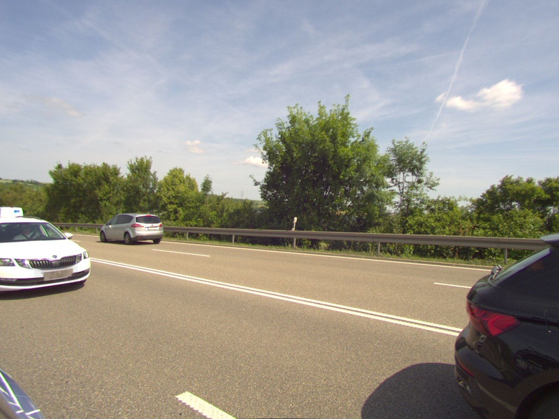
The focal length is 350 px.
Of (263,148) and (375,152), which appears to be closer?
(375,152)

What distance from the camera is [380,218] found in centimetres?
1805

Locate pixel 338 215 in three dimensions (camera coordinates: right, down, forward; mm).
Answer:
(2869, 269, 17026)

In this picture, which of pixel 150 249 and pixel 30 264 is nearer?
pixel 30 264

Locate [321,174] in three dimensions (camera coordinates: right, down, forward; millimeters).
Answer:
(2284, -1849, 18832)

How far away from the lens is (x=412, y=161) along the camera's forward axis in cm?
1479

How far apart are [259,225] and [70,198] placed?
93.1 ft

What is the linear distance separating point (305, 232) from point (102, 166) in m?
28.0

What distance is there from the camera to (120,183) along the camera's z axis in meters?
35.8

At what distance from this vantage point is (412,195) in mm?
14664

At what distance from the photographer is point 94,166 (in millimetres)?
36752

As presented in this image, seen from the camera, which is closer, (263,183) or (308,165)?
(308,165)

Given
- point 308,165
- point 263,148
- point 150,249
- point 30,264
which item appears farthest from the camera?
point 263,148

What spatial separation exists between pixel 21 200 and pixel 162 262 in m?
52.8

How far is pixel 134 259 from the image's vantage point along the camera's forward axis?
1229 cm

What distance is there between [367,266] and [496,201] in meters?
6.95

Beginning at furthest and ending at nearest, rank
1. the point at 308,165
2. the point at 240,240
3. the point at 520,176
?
the point at 240,240, the point at 308,165, the point at 520,176

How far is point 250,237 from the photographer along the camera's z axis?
792 inches

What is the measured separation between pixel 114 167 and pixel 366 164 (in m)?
29.0

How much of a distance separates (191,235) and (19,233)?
15.1 metres

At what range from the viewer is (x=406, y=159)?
14595mm

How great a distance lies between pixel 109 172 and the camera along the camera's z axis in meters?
35.7

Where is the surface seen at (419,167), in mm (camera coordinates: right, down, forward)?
(5899, -1714, 14658)
